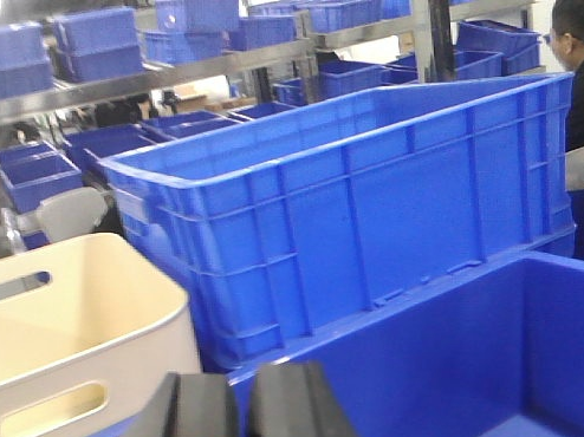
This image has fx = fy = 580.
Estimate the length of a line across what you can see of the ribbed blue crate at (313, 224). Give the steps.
Physical span ≈ 41.5 cm
Endpoints: (167, 263), (563, 159)
Span in pixels = √((563 − 167)² + (263 − 159)²) = 409 px
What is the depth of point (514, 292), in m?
0.566
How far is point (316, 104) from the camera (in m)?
0.816
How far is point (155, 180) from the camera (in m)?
0.503
